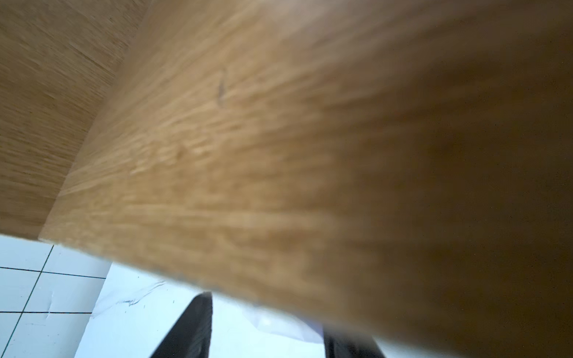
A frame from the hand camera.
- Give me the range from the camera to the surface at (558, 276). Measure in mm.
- Estimated at 27mm.
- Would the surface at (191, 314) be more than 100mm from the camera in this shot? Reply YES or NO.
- NO.
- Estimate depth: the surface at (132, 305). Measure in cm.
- The surface at (132, 305) sits about 43cm away.
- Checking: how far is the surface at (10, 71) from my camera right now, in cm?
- About 11cm from the camera.
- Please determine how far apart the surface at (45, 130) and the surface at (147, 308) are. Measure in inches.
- Roughly 14in.
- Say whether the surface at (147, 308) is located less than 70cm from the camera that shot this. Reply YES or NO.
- YES.
